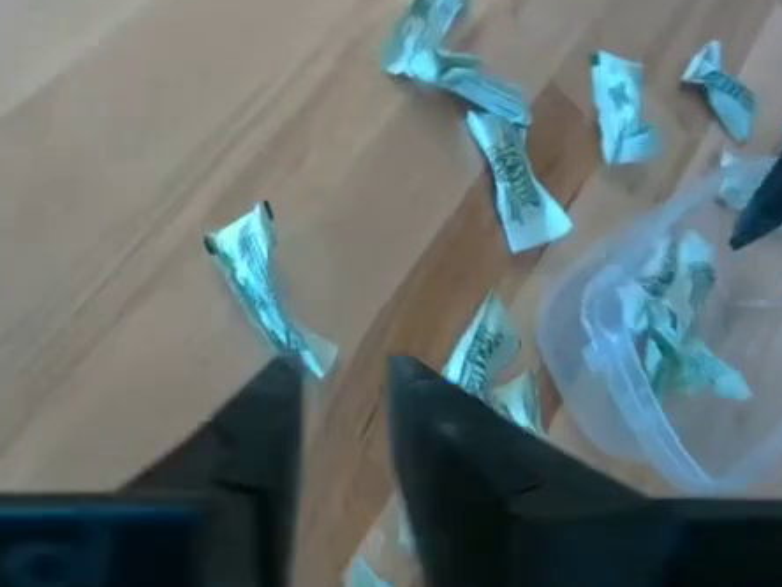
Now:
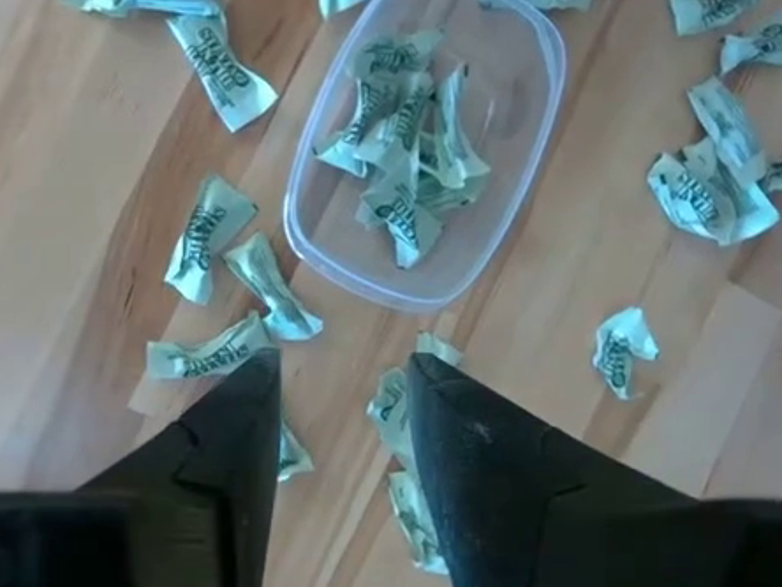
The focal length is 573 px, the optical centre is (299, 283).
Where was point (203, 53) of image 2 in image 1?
[504, 158]
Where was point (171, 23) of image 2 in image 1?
[474, 117]
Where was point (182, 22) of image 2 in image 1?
[486, 119]
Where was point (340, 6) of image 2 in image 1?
[622, 158]
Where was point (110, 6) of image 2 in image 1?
[428, 76]
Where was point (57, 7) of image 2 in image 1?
[360, 58]
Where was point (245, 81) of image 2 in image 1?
[536, 202]
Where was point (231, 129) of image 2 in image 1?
[513, 248]
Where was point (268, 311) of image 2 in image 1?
hidden
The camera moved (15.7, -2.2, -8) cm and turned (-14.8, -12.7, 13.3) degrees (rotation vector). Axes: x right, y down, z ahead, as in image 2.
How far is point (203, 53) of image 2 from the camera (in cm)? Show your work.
In image 1: (504, 158)
Lens distortion: small
With the camera's turn undone = (504, 158) rotated by (14.8, 12.7, -13.3) degrees = (633, -110)
Parallax in x = 633 - 203 = 430 px
Pixels from centre = 633 - 299 = 334 px
Depth = (focal length × move right - pixels from centre × move ahead) / parallax = (573 × 15.7 - 334 × (-8)) / 430 = (8996.1 - (-2672)) / 430 = 11668.1 / 430 = 27.1 cm
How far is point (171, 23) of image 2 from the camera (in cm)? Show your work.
In image 1: (474, 117)
Lens distortion: small
With the camera's turn undone = (474, 117) rotated by (14.8, 12.7, -13.3) degrees = (586, -152)
Parallax in x = 586 - 171 = 415 px
Pixels from centre = 586 - 299 = 287 px
Depth = (focal length × move right - pixels from centre × move ahead) / parallax = (573 × 15.7 - 287 × (-8)) / 415 = (8996.1 - (-2296)) / 415 = 11292.1 / 415 = 27.2 cm
